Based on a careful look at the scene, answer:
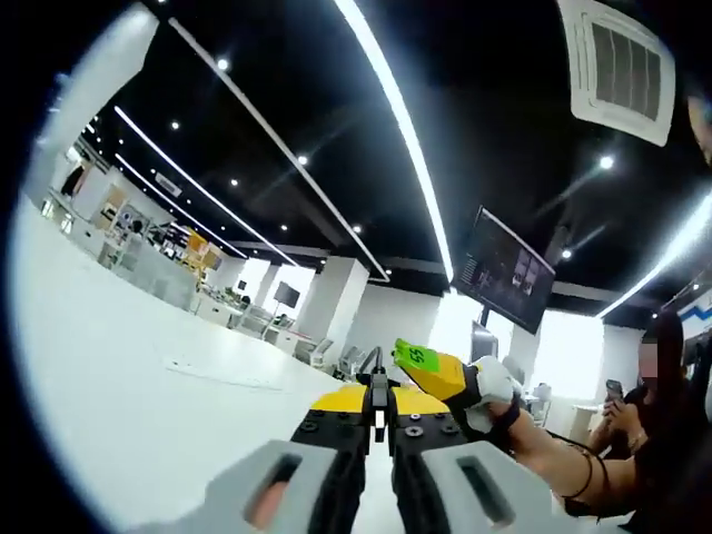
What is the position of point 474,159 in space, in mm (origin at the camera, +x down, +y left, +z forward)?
(-1223, -1074, 2137)

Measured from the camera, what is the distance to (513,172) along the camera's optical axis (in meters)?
2.07

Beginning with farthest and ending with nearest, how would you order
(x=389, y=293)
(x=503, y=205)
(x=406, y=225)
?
1. (x=389, y=293)
2. (x=406, y=225)
3. (x=503, y=205)

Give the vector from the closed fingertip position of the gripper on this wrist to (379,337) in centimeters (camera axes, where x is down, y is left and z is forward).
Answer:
(141.6, -13.5, 515.3)

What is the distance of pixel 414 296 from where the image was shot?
5.46 m

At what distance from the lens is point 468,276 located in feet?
2.79

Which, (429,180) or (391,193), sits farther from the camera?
(391,193)

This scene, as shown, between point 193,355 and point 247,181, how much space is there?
13.858ft

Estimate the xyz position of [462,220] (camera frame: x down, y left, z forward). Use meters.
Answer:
(-0.739, -1.226, 3.056)

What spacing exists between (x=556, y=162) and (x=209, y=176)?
18.738 ft

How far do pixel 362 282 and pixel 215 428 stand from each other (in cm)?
479.8

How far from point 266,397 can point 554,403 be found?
513.1cm

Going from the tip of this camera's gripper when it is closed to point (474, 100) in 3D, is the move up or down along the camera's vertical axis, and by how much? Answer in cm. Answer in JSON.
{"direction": "up", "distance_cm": 161.3}

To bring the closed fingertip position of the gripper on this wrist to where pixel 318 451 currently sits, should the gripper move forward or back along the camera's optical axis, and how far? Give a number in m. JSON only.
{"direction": "back", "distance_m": 0.061}

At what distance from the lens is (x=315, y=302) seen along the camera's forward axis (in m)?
4.55

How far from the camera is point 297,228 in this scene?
15.790ft

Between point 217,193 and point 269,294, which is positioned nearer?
point 217,193

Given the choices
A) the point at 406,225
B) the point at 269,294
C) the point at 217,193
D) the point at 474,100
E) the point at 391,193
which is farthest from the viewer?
the point at 269,294

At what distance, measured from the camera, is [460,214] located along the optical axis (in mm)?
2949

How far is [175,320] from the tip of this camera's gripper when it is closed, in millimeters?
707

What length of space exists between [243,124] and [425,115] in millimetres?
2379

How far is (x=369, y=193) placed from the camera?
3.20m

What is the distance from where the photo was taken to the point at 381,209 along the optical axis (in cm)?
348.4

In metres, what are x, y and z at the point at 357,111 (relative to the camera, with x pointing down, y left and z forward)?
(-1.682, 0.172, 2.013)

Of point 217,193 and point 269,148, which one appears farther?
point 217,193

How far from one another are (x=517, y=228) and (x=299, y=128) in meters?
3.12

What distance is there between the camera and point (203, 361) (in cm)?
35.9
